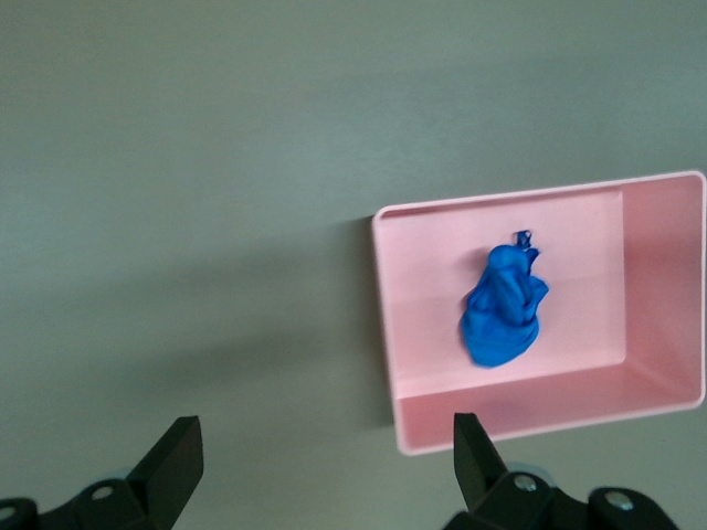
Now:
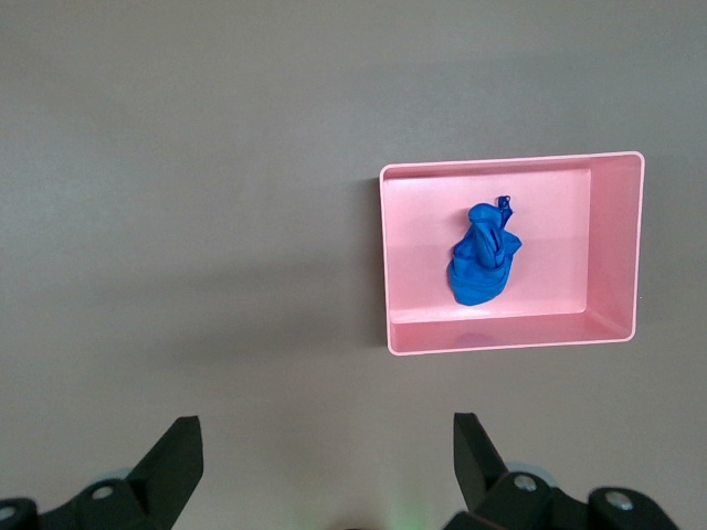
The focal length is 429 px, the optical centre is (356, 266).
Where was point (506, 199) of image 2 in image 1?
[526, 234]
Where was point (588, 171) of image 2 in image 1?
[619, 193]
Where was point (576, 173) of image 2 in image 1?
[605, 197]
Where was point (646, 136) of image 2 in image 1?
[685, 147]
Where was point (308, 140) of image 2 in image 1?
[273, 176]
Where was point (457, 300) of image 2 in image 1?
[474, 363]
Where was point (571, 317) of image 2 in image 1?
[612, 372]
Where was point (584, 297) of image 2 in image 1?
[624, 344]
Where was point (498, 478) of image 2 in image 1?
on the gripper
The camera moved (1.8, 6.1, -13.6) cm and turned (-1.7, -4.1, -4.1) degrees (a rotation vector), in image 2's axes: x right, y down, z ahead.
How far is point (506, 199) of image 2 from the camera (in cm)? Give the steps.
In image 1: (526, 234)
Lens distortion: small
With the camera's turn undone = (526, 234) rotated by (1.7, 4.1, 4.1) degrees = (565, 234)
Shift in x = 565 - 506 = 59 px
Pixels from centre = 565 - 356 = 209 px
Depth = (focal length × move right - pixels from centre × move ahead) / shift = (429 × 1.8 - 209 × (-13.6)) / 59 = (772.2 - (-2842.4)) / 59 = 3614.6 / 59 = 61.3 cm
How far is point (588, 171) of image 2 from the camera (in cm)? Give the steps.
In image 1: (619, 193)
Lens distortion: small
With the camera's turn undone = (619, 193) rotated by (1.7, 4.1, 4.1) degrees = (670, 197)
Shift in x = 670 - 588 = 82 px
Pixels from centre = 670 - 356 = 314 px
Depth = (focal length × move right - pixels from centre × move ahead) / shift = (429 × 1.8 - 314 × (-13.6)) / 82 = (772.2 - (-4270.4)) / 82 = 5042.6 / 82 = 61.5 cm
